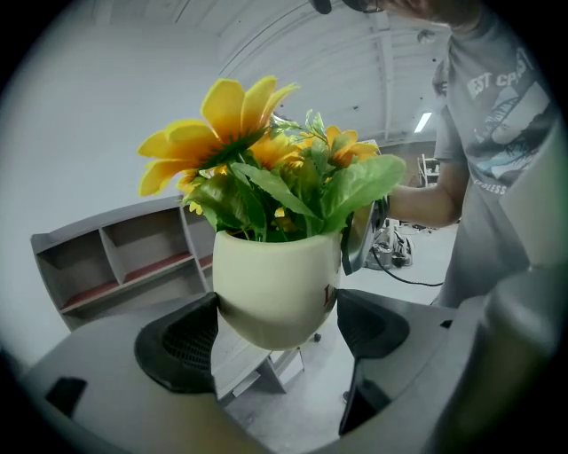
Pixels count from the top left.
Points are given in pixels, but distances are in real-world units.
Euclidean the spot at pixel (316, 233)–the spot at pixel (352, 298):
1.6 in.
the cream pot @ (275, 285) camera range:
2.4 in.
measured distance the spot at pixel (231, 188) to the cream pot @ (275, 285):
2.2 in.
the spot at pixel (327, 241) camera depth:
2.7 in.
the spot at pixel (275, 300) distance from the spot at pixel (295, 204):
1.9 in.
the spot at pixel (323, 310) depth from viewpoint:
2.8 in.
